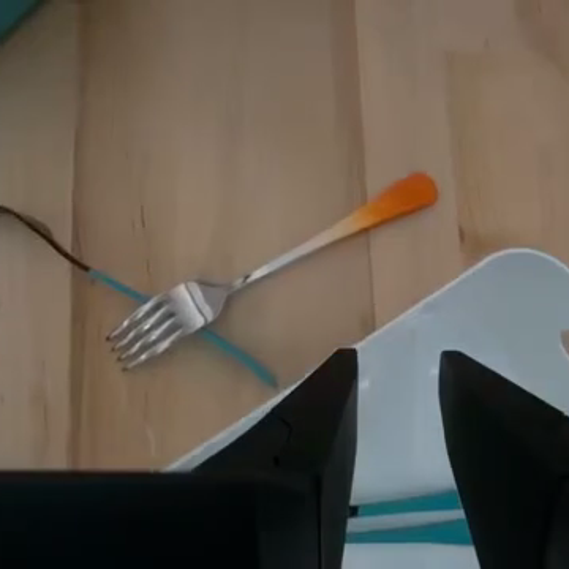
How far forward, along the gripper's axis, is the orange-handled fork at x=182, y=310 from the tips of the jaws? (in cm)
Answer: About 12.0cm, forward only.
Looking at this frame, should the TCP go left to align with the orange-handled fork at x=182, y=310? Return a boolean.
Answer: true
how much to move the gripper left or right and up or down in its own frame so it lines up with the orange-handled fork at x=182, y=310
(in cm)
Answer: Move 9.1cm left and 3.4cm down.
